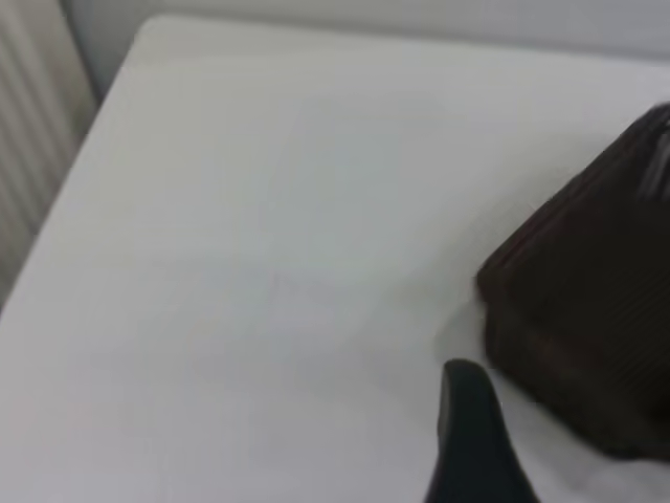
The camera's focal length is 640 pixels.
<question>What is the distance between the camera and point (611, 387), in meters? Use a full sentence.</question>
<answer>Point (611, 387) appears at a camera distance of 0.497m.</answer>
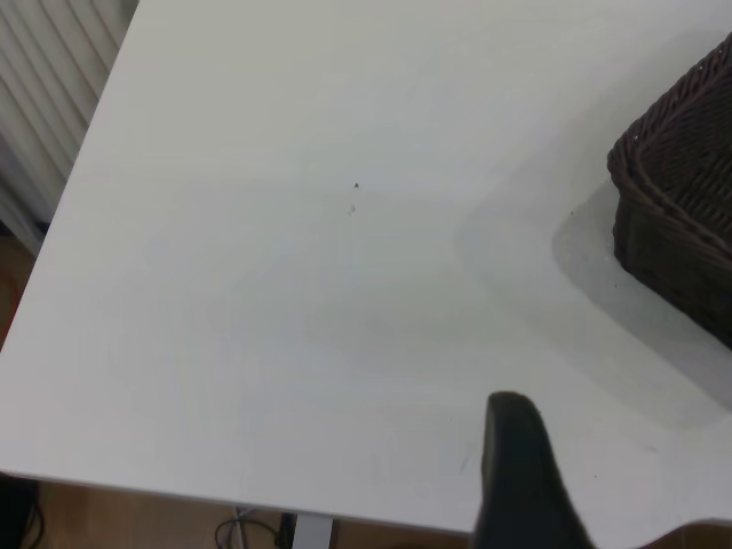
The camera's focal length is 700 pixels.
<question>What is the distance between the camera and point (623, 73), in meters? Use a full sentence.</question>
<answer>Point (623, 73) appears at a camera distance of 0.558m.</answer>
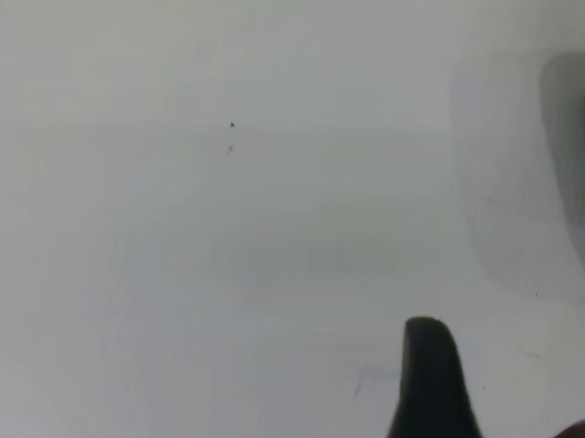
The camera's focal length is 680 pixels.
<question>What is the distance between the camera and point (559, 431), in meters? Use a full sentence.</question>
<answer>Point (559, 431) appears at a camera distance of 0.403m.</answer>
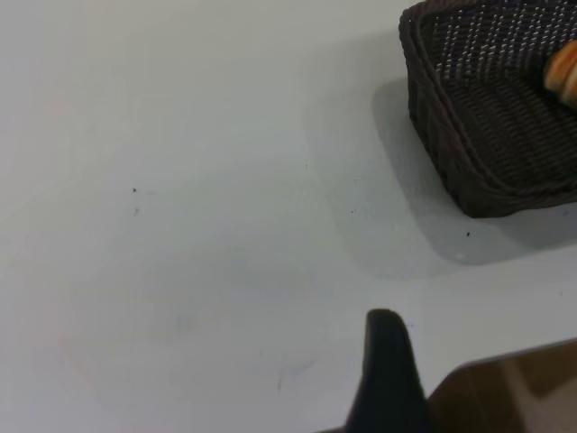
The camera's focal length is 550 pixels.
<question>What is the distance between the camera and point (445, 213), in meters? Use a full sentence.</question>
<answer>Point (445, 213) appears at a camera distance of 0.481m.</answer>
